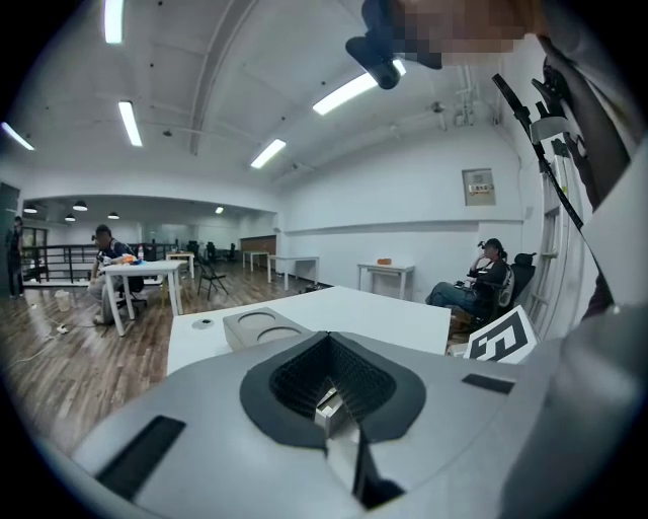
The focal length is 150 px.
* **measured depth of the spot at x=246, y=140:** 2.74 metres.
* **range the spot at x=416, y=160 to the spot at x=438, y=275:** 1.90 metres.
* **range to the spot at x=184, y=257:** 4.07 metres.
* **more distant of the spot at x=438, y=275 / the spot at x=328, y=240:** The spot at x=328, y=240.
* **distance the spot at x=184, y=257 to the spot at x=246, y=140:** 4.21 metres.
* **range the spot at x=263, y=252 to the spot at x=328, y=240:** 2.68 metres.
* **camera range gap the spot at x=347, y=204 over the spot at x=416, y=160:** 1.04 metres.
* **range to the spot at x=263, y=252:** 5.11 metres.
